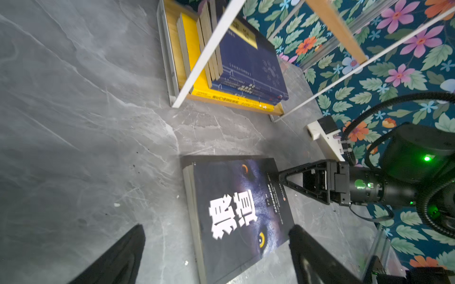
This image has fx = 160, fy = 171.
Hey, is the hand aimed at the navy book at (x=247, y=59) to within about 48 mm?

No.

How far does the arm still need to advance before the fingertips are even with the navy book at (x=247, y=59)? Measure in mm.

Around 248 mm.

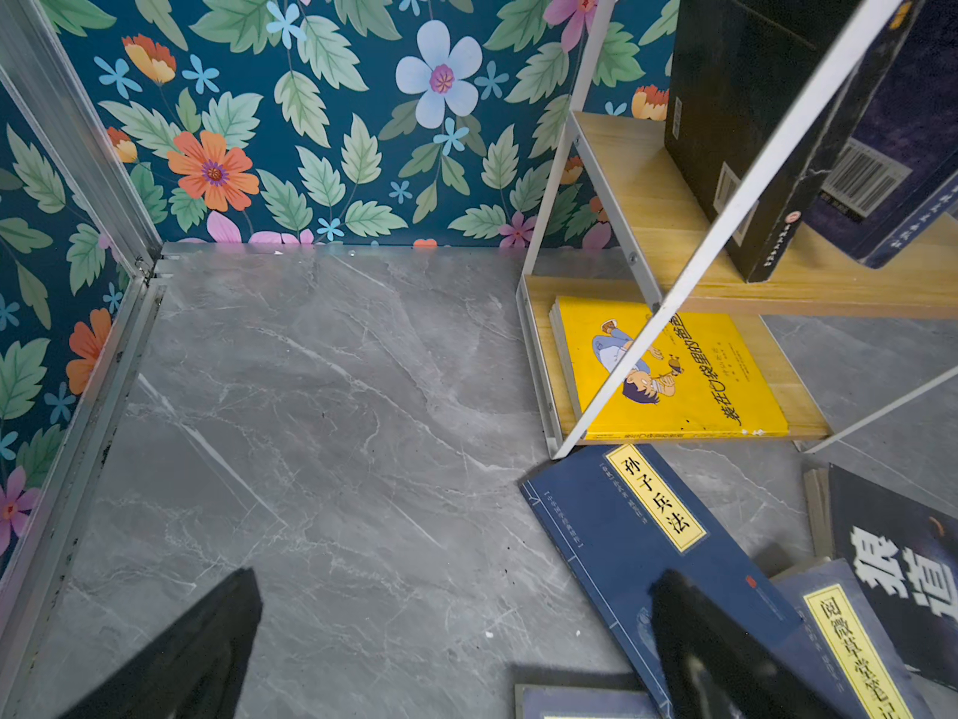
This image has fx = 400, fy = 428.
How far does the arm still need to advance before the fingertips are even with the navy book at (x=626, y=522)? Measure in mm.

Around 189 mm.

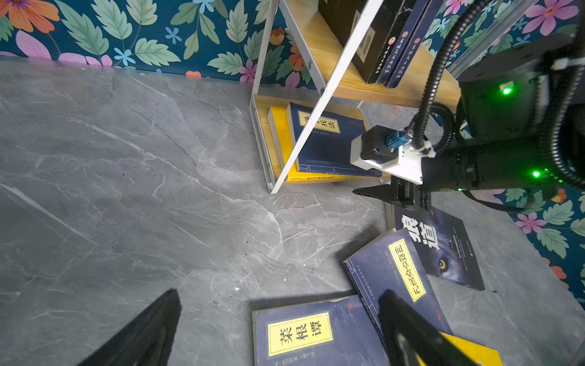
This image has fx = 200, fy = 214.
How far does the arm still need to advance before the fingertips are even with the yellow label at (x=293, y=334)? Measure in mm.

Around 87 mm.

